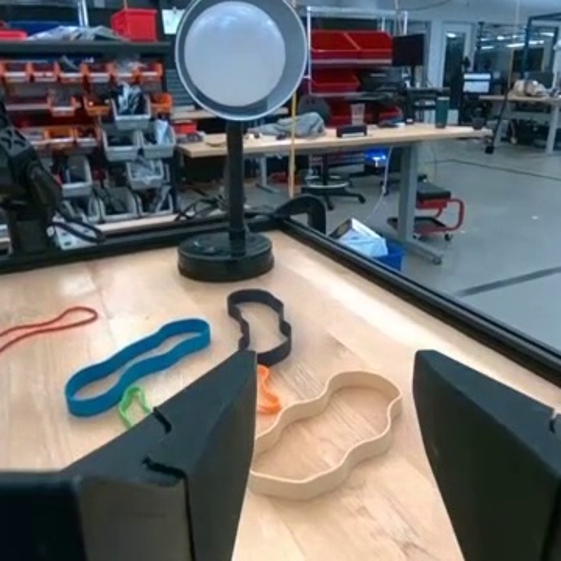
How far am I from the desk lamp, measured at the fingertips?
approx. 43.1 centimeters
